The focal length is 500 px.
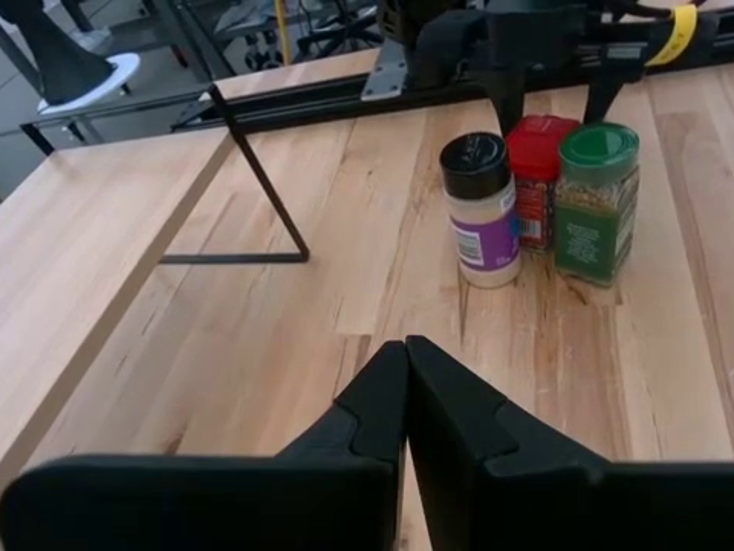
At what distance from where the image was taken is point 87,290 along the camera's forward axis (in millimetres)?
280

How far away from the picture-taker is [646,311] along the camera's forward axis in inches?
13.16

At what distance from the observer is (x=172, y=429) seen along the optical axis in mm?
382

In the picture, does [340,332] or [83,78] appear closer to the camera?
[340,332]

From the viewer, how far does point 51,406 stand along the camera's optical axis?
23.4 centimetres

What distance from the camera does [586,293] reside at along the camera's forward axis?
35.7cm

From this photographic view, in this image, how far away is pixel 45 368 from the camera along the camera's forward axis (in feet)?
0.805

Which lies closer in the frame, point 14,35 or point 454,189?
point 454,189

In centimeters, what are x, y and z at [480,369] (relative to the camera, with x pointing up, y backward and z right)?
(-6.5, -34.1, 7.8)

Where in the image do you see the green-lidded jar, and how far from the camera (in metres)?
(594, 199), 0.303 metres

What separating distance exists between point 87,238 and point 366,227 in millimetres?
240

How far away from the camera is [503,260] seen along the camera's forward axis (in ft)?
1.199

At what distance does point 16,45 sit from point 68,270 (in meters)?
3.527

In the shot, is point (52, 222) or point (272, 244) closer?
point (52, 222)

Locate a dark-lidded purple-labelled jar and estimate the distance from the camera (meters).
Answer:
(483, 207), 0.330 meters

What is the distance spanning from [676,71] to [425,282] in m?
0.348

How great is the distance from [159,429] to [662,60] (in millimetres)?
431

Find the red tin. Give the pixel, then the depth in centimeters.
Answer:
(540, 175), 34.5 centimeters

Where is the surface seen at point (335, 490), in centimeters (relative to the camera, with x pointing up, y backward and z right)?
(-1.5, -3.4, -0.2)

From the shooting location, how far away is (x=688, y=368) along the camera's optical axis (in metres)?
0.301
